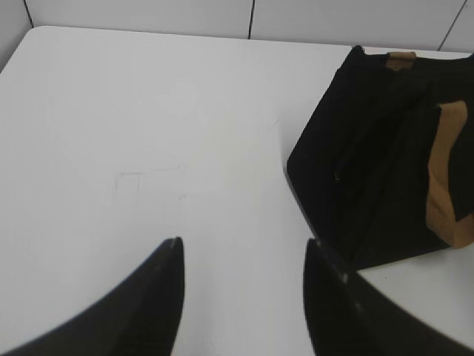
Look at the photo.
Input: what depth is the black bag seen at x=362, y=164 at
a. 71 cm b. 8 cm c. 34 cm d. 17 cm
Output: c
Input: Is the black bag seen at x=362, y=164 left or right of the gripper, and by how much?
a. left: 11 cm b. right: 11 cm
Output: b
